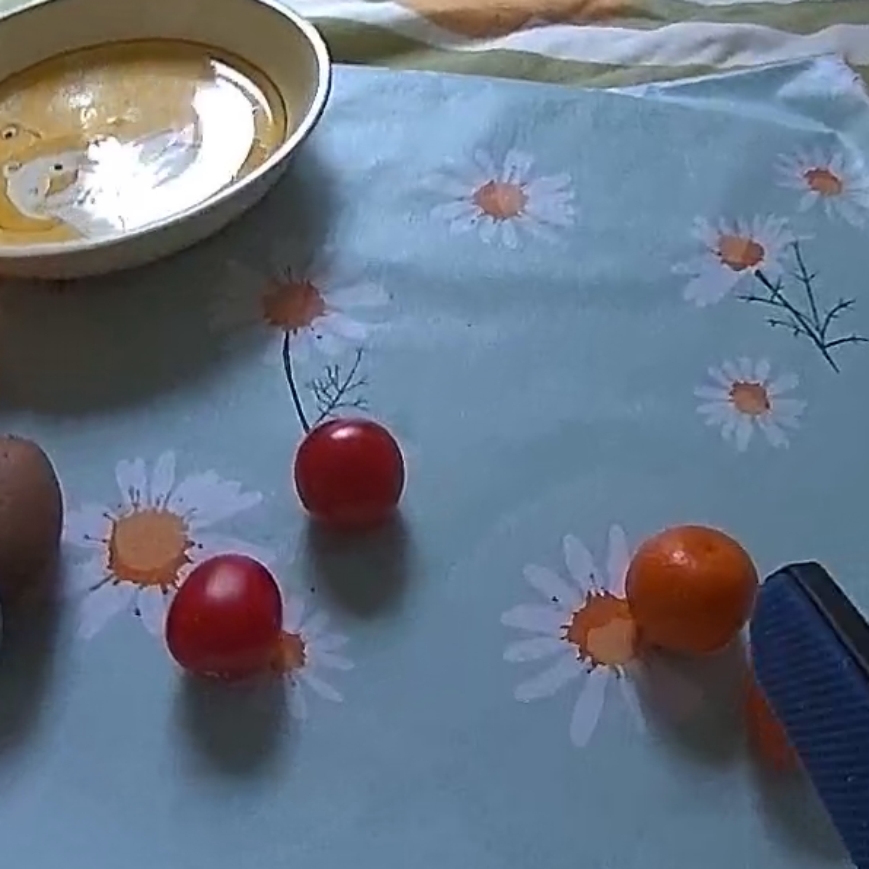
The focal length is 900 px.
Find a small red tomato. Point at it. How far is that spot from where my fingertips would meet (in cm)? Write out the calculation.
Where the fingertips would meet: at (376, 567), depth: about 12.9 cm
Small red tomato: at (346, 465), depth: about 24.4 cm
Ahead = object depth - fingertip depth = 24.4 - 12.9 = 11.5 cm
Right of the fingertips: about -0.7 cm
Down from the fingertips: about 0.3 cm
Total distance = sqrt(ahead^2 + right^2 + down^2) = sqrt(11.5^2 + (-0.7)^2 + 0.3^2) = 11.5 cm
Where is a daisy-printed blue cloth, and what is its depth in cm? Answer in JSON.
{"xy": [483, 846], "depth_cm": 19.4}
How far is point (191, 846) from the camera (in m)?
0.194
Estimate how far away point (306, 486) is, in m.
0.246
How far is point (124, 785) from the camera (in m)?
0.205
